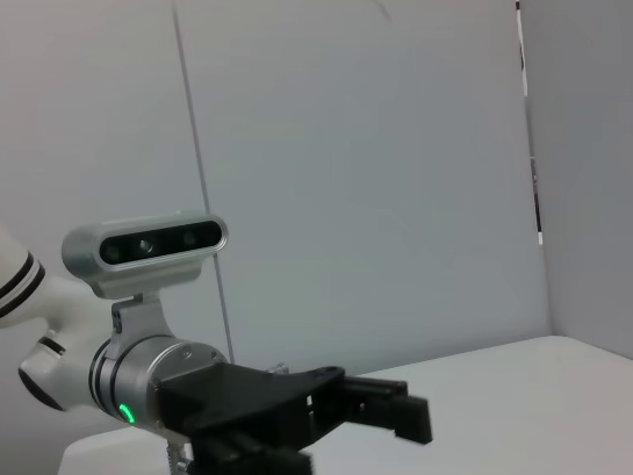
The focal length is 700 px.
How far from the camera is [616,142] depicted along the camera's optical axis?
0.783 m

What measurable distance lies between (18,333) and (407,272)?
18.73 inches

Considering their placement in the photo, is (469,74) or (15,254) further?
(469,74)

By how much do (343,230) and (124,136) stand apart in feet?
0.935

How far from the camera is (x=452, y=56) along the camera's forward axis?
2.911 ft

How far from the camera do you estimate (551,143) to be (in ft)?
2.931

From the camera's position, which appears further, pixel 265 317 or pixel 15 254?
pixel 265 317

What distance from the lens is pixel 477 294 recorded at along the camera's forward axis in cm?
94.0

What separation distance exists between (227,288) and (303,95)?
25.2 cm

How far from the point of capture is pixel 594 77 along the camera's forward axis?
79.7 cm

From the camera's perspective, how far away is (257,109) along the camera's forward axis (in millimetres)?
842

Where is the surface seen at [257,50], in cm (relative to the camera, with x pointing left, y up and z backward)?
(7.0, 21.9, -83.3)

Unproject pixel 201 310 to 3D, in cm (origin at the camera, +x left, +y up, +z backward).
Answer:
(14.1, -9.0, -85.7)

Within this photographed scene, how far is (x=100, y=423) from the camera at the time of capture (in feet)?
2.745

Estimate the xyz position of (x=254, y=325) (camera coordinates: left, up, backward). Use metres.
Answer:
(0.077, -0.110, -0.875)

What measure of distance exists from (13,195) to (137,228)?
47.2cm

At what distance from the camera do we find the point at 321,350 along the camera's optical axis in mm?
899

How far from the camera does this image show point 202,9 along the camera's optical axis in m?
0.814

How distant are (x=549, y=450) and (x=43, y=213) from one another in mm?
586

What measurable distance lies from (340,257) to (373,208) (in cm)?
7.4
